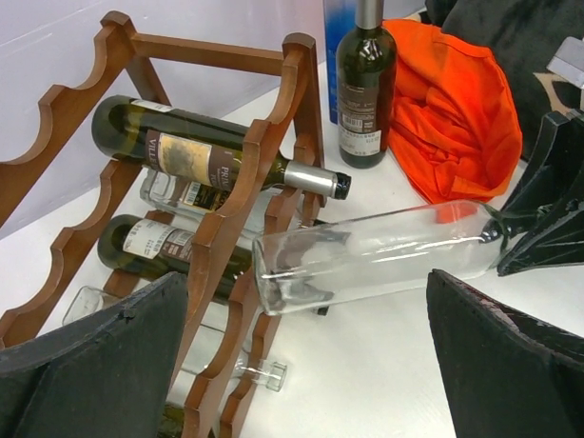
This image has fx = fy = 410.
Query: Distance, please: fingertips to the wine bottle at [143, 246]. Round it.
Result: 39 centimeters.
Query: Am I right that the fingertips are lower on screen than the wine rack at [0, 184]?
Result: Yes.
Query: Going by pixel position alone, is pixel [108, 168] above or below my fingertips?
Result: Above.
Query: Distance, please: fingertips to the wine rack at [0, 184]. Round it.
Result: 33 centimeters.
